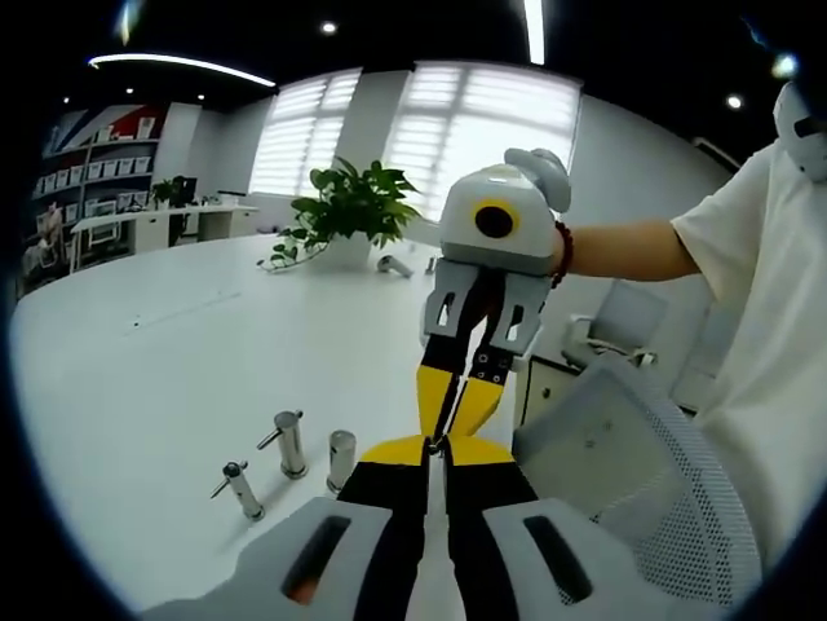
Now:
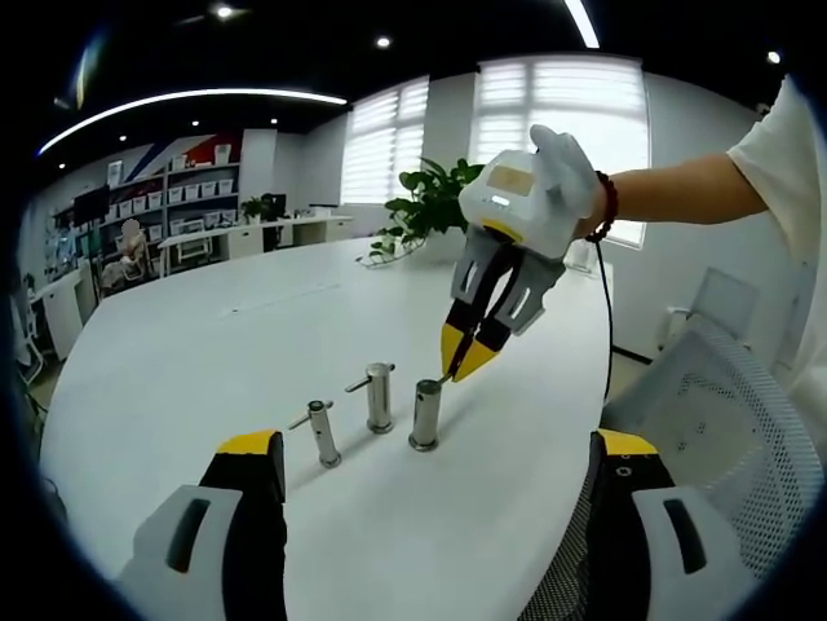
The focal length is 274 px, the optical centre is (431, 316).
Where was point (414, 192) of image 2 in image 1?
[322, 191]
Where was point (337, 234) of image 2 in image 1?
[242, 226]
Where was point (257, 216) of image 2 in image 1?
[166, 201]
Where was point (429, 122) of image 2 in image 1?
[351, 115]
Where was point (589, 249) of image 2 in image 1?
hidden
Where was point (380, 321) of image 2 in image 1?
[281, 341]
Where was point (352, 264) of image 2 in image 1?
[253, 268]
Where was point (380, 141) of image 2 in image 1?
[298, 130]
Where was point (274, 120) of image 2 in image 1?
[201, 96]
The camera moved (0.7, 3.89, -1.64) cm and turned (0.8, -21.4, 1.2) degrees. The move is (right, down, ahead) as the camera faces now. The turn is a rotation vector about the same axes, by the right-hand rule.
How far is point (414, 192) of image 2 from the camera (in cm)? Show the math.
Match in image 1: (322, 191)
Lens distortion: too large to triangulate
Estimated depth: about 89.2 cm
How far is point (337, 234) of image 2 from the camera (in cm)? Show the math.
Match in image 1: (242, 226)
Lens distortion: too large to triangulate
Estimated depth: about 317.4 cm
